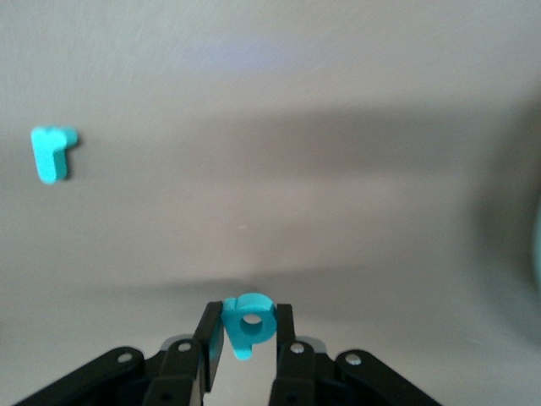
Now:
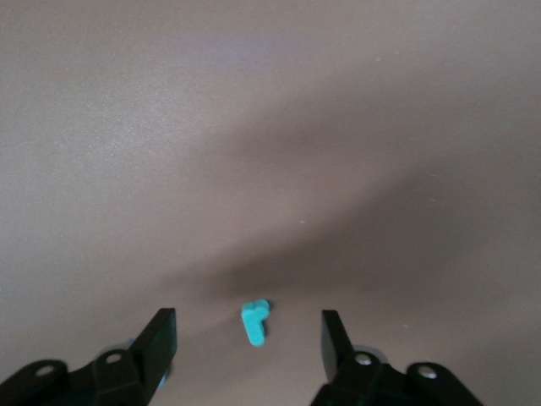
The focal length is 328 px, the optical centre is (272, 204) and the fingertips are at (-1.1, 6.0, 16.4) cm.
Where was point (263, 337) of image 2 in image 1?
[59, 174]
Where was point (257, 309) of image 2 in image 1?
[53, 135]
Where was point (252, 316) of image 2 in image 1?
[45, 142]
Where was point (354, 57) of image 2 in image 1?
out of view
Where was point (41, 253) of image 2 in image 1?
out of view
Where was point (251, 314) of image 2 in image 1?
[44, 138]
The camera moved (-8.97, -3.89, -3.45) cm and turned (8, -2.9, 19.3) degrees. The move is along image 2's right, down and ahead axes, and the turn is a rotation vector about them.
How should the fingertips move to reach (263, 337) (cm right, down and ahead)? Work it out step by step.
In image 1: (59, 174)
Lens distortion: small
Without the rotation = (59, 174) rotated by (-8, 2.9, -19.3) degrees = (89, 287)
Shift in x = 89 - 263 = -174 px
Pixels from centre = 89 - 272 = -183 px
Depth = (focal length * move right - pixels from centre * move ahead) / shift = (328 * (-8.97) - (-183) * (-3.45)) / (-174) = (-2942.16 - 631.35) / (-174) = -3573.51 / (-174) = 20.5 cm
Right of the camera = (x - centre x) * depth / focal length = (263 - 272) * 20.5 / 328 = -0.6 cm
Down from the camera = (y - centre y) * depth / focal length = (337 - 204) * 20.5 / 328 = 8.3 cm
Offset = (right, down, depth) - fingertips = (-0.6, 8.3, 20.5) - (-1.1, 6.0, 16.4) = (0.5, 2.3, 4.1) cm
Between the fingers? no
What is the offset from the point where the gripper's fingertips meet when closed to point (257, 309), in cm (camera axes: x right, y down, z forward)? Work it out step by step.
In image 1: (53, 135)
Lens distortion: small
Without the rotation = (53, 135) rotated by (-8, 2.9, -19.3) degrees = (74, 253)
Shift in x = 74 - 257 = -183 px
Pixels from centre = 74 - 272 = -198 px
Depth = (focal length * move right - pixels from centre * move ahead) / shift = (328 * (-8.97) - (-198) * (-3.45)) / (-183) = (-2942.16 - 683.1) / (-183) = -3625.26 / (-183) = 19.8 cm
Right of the camera = (x - centre x) * depth / focal length = (257 - 272) * 19.8 / 328 = -0.9 cm
Down from the camera = (y - centre y) * depth / focal length = (309 - 204) * 19.8 / 328 = 6.3 cm
Offset = (right, down, depth) - fingertips = (-0.9, 6.3, 19.8) - (-1.1, 6.0, 16.4) = (0.2, 0.3, 3.4) cm
Between the fingers? no
